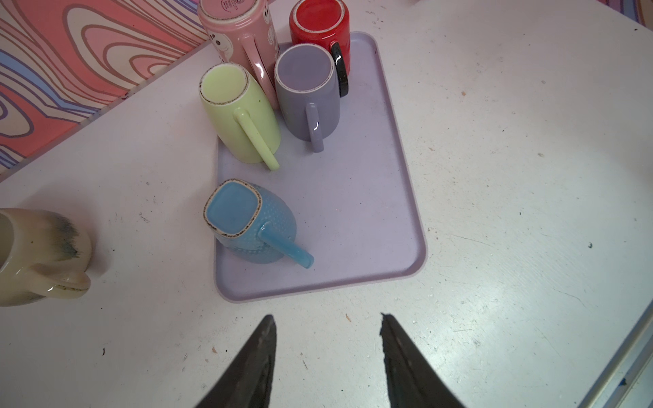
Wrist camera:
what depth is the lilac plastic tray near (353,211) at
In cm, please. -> Roughly 31.0 cm
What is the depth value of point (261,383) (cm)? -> Roughly 7.9 cm
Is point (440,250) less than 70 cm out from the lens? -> Yep
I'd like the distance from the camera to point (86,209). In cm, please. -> Roughly 33.6 cm
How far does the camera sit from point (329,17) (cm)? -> Roughly 30.2 cm
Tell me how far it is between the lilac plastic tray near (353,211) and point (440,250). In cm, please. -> Roughly 12.0 cm
